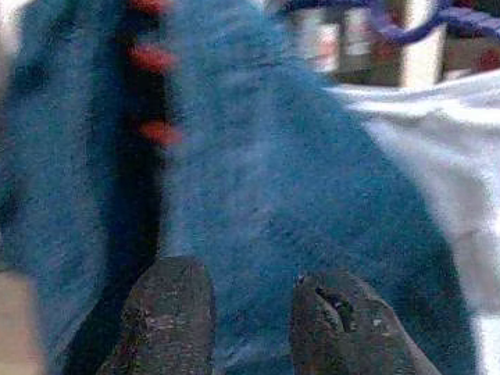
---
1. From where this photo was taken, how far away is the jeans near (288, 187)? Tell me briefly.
Approximately 22.7 cm.
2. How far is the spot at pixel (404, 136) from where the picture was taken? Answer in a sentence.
It's 33.2 cm away.
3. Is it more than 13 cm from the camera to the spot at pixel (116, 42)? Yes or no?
yes
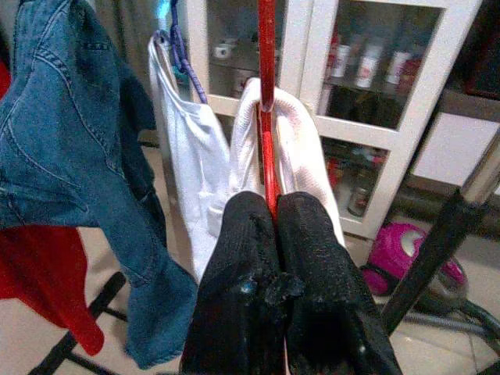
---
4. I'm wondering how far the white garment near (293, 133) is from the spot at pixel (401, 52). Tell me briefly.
About 87.2 cm, straight-line.
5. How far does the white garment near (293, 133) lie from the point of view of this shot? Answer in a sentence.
Its depth is about 12.0 cm.
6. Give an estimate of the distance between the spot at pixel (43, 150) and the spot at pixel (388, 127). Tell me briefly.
Close to 90.7 cm.
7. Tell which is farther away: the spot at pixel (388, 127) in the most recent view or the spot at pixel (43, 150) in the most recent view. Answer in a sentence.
It's the spot at pixel (388, 127) in the most recent view.
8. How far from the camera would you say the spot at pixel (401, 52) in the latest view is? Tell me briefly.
Roughly 83.2 cm.
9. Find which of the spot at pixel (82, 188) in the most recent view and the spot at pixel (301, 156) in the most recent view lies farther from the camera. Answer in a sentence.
I'd go with the spot at pixel (82, 188) in the most recent view.
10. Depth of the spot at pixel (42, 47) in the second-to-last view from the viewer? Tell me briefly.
Estimated at 28.3 cm.
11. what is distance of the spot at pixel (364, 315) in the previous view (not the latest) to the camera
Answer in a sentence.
The depth is 7.6 cm.
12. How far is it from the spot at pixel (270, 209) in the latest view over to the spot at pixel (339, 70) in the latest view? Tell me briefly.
~89.7 cm
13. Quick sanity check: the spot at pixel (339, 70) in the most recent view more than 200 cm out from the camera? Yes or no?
no
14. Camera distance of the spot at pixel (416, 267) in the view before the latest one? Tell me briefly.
Roughly 24.7 cm.
